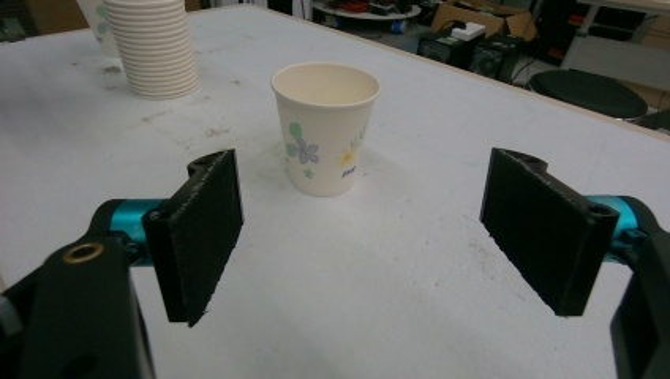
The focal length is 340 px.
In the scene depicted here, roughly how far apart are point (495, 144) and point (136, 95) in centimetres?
38.0

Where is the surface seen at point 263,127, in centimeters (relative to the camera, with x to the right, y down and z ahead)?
(-7.0, -6.0, 33.6)

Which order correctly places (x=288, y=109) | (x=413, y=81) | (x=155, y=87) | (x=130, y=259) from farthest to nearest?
1. (x=413, y=81)
2. (x=155, y=87)
3. (x=288, y=109)
4. (x=130, y=259)

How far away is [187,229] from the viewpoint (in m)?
0.077

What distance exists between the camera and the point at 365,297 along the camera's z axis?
7.78 inches

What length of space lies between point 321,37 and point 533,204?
21.49 inches

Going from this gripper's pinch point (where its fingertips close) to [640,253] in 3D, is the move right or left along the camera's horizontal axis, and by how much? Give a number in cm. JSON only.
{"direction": "right", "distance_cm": 5.5}

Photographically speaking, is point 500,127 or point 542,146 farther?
point 500,127

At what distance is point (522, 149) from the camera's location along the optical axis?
0.332 meters

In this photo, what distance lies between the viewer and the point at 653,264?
6.5cm

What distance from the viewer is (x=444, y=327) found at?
0.186 m

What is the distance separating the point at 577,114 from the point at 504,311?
31.4 centimetres

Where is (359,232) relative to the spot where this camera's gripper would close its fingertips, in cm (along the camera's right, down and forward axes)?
(0.8, 2.4, 12.3)

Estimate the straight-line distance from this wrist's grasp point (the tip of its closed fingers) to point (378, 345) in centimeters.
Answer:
9.9

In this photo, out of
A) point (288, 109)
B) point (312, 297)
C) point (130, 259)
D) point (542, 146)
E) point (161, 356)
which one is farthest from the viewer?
point (542, 146)

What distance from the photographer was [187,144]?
306 millimetres

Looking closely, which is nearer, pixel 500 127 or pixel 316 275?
pixel 316 275

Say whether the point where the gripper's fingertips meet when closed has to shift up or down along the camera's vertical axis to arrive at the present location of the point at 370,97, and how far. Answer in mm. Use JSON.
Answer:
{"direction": "up", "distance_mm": 71}

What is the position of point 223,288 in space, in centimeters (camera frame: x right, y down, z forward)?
(-6.4, 5.7, 19.7)

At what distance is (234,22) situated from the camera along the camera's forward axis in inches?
23.58

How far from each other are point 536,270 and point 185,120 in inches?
13.00

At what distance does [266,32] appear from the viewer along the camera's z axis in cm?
56.8

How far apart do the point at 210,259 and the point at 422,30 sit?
322.8 centimetres

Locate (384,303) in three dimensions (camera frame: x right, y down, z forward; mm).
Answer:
(29, 66, 195)

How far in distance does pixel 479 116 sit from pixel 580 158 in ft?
0.345

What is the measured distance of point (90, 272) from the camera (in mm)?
60

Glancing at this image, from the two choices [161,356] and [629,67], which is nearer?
[161,356]
